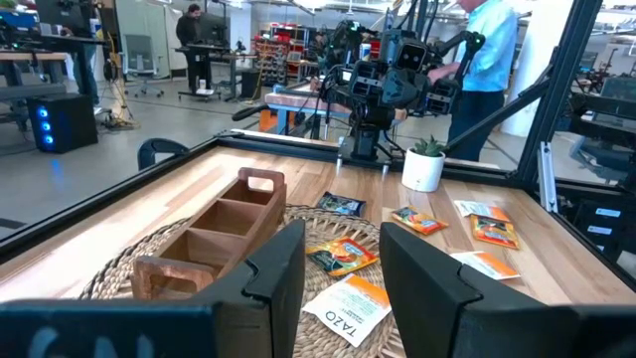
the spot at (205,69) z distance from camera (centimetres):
479.9
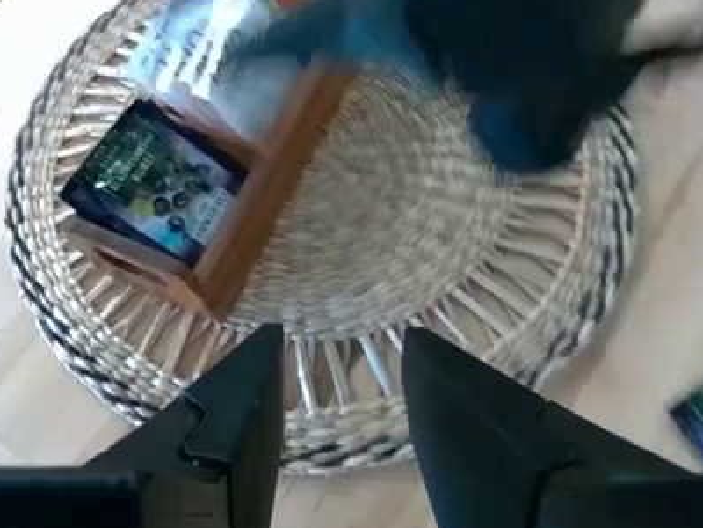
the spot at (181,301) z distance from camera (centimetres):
29.7
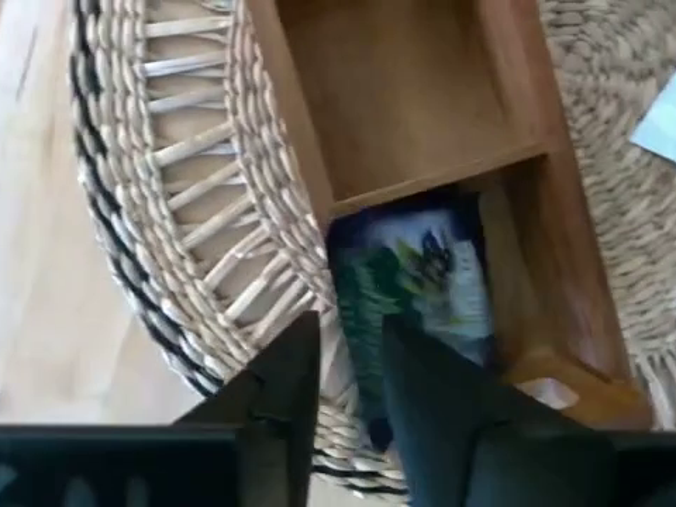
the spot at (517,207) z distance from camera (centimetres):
15.4
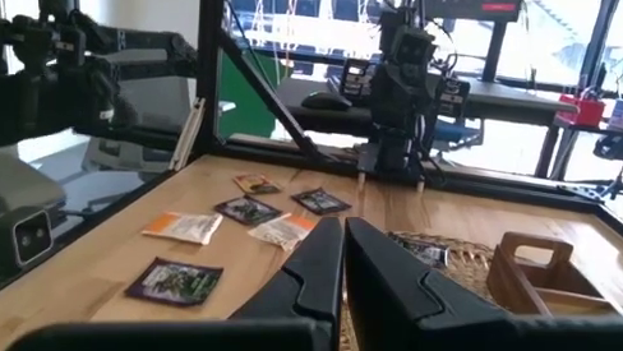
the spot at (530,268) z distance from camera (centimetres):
42.9
